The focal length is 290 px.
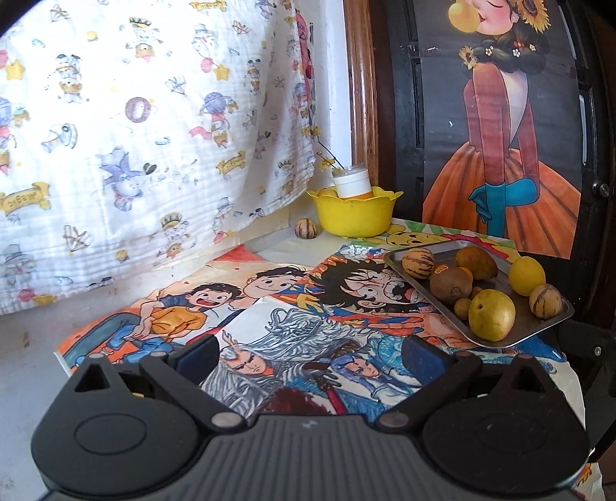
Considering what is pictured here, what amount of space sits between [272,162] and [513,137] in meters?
0.774

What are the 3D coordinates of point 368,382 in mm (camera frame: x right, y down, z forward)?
(49, 96, 223)

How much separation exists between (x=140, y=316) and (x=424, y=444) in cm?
36.5

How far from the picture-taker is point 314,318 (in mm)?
329

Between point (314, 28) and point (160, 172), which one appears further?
point (314, 28)

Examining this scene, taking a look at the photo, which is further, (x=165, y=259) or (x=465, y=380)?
(x=165, y=259)

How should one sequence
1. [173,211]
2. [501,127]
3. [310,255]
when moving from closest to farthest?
[173,211], [310,255], [501,127]

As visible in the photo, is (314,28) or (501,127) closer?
(314,28)

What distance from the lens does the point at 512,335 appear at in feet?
0.827

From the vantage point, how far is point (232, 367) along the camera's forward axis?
245 mm

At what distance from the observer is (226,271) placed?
0.464 meters

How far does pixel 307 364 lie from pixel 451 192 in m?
0.833

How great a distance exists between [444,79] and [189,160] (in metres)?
0.854

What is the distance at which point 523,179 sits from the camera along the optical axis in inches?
27.88

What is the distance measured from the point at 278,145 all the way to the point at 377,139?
313 millimetres

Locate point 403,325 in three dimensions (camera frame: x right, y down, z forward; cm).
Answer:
(10.8, 6.6, 31.3)

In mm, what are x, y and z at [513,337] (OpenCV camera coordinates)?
(222, 77, 247)

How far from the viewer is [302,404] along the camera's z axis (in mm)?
198

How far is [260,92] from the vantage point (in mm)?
421

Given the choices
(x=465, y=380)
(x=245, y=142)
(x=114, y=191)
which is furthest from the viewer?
(x=245, y=142)

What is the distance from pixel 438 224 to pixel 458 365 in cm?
93.5

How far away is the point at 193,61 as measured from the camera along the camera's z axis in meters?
0.295

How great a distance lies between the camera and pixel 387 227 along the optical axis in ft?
2.101
